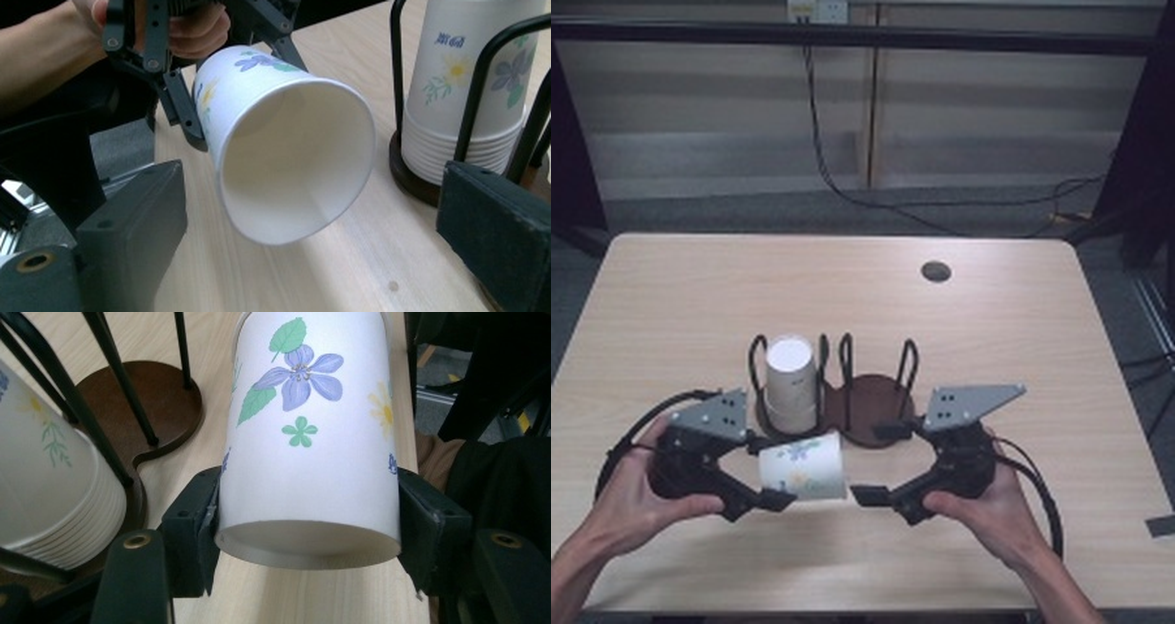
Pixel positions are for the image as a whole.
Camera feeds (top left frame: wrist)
Camera distance of the point at (x=109, y=209)? Give it in millimeters. 70 millimetres.
Camera distance of the flowered white paper cup at (x=288, y=157)? Give it in millimeters. 173 millimetres.
Camera distance of the point at (x=327, y=173)? Give it in millimeters. 155 millimetres.
Camera distance of the point at (x=252, y=28)? Give it in millimeters. 194 millimetres.
Camera distance of the point at (x=307, y=44)? Give it in millimeters. 459 millimetres.
Camera distance of the point at (x=441, y=255)? Give it in millimeters. 201 millimetres.
